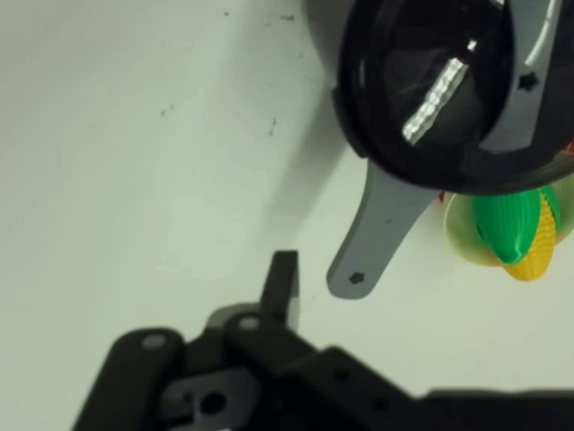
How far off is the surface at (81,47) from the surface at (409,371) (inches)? 13
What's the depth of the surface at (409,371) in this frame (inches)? 17
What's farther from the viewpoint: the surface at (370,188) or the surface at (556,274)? surface at (556,274)
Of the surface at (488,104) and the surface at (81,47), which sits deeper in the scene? surface at (81,47)
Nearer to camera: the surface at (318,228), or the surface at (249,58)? surface at (249,58)
